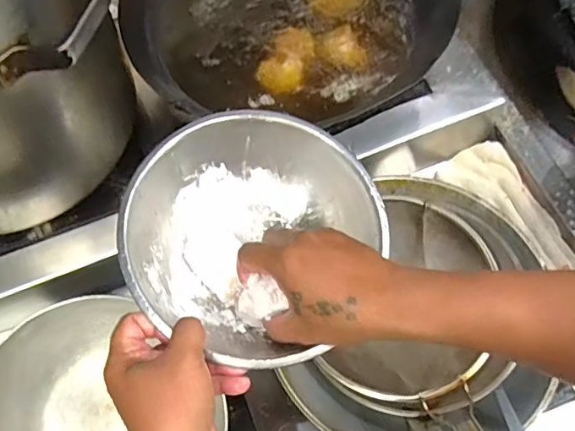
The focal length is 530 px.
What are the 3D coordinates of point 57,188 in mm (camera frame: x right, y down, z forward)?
(-261, -31, 592)

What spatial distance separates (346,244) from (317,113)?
0.930 ft

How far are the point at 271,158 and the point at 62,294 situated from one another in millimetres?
486

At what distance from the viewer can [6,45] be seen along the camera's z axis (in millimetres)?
418

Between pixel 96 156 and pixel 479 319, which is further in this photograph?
pixel 96 156

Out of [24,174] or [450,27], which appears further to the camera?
[450,27]

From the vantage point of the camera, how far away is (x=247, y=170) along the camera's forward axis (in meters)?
0.50

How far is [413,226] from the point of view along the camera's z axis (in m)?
0.68

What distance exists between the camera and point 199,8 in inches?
27.51

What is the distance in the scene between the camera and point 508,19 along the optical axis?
33.93 inches

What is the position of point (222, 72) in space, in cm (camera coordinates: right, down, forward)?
(-7.8, -17.2, 64.7)

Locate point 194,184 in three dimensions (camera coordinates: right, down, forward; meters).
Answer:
(-0.084, -0.028, 0.476)

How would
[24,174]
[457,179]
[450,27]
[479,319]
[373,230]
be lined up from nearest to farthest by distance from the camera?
[479,319] < [373,230] < [24,174] < [450,27] < [457,179]

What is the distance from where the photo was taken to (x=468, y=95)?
2.385 ft

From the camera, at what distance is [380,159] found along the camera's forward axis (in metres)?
0.81

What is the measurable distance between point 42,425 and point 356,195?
1.493 feet

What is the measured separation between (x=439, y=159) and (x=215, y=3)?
0.38m

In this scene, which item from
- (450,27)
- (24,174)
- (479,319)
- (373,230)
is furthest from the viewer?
(450,27)

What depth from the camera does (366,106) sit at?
63.0 centimetres

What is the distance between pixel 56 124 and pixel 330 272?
14.59 inches

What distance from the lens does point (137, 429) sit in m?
0.33

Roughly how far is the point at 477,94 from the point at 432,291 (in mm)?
447

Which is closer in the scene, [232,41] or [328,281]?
[328,281]
